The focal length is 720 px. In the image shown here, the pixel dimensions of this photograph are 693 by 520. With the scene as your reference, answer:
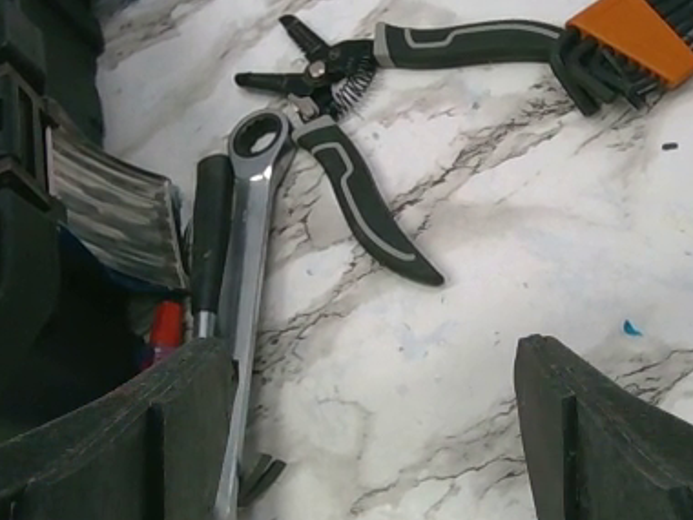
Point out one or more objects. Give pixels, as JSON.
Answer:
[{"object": "silver wrench", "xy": [243, 360]}]

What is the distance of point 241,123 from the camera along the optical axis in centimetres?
34.2

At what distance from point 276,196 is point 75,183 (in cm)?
8.5

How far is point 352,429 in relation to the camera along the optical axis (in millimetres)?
266

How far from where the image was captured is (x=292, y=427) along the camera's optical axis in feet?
0.907

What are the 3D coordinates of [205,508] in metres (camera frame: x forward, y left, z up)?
(0.131, 0.025, -0.045)

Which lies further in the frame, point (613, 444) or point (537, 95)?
point (537, 95)

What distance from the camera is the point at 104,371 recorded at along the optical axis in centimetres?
27.6

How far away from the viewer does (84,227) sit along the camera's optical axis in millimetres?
274

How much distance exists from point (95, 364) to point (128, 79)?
19.8 centimetres

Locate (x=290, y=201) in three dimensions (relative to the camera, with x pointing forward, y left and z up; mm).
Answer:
(323, 24, 26)

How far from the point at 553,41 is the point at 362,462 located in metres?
0.184

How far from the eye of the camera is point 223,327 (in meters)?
0.297

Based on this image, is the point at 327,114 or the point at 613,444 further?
the point at 327,114

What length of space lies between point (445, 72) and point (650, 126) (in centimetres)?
9.4

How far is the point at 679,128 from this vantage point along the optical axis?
0.853 ft

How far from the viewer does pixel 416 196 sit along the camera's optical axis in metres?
0.297
